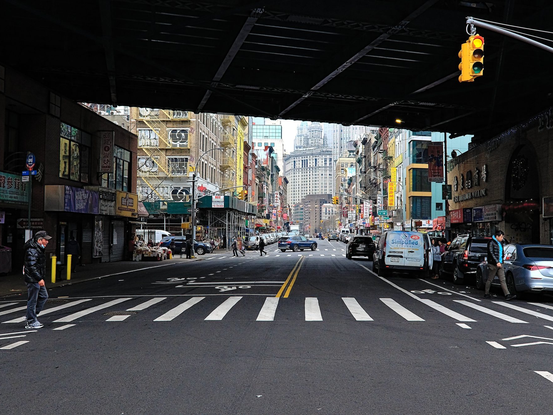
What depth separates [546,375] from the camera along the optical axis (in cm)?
715

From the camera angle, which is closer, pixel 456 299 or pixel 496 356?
pixel 496 356

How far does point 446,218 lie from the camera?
136 ft

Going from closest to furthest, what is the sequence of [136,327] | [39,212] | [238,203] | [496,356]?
[496,356]
[136,327]
[39,212]
[238,203]

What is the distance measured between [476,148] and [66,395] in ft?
122

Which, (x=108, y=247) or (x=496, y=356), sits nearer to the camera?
(x=496, y=356)

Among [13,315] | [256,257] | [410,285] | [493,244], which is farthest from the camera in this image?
[256,257]

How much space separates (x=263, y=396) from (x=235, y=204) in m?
63.0

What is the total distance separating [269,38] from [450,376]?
16.5 m

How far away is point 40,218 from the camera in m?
27.1

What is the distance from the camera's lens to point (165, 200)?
6301 cm

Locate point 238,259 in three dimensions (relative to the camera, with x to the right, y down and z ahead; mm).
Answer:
(-2903, 3945, 43481)

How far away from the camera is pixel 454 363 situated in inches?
307

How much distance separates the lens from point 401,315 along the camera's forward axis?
12.6 m

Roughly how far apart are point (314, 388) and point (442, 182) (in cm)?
4217

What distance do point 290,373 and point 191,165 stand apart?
5752cm

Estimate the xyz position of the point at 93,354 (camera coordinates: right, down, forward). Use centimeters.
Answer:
(-268, 215, 833)

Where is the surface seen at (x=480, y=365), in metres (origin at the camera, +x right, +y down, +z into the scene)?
(2.74, 2.13, 7.67)

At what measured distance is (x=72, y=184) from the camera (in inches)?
1223

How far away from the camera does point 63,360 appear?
790 centimetres

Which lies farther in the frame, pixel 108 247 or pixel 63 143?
pixel 108 247

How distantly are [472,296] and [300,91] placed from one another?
1255cm

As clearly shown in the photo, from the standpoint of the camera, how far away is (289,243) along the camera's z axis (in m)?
63.8
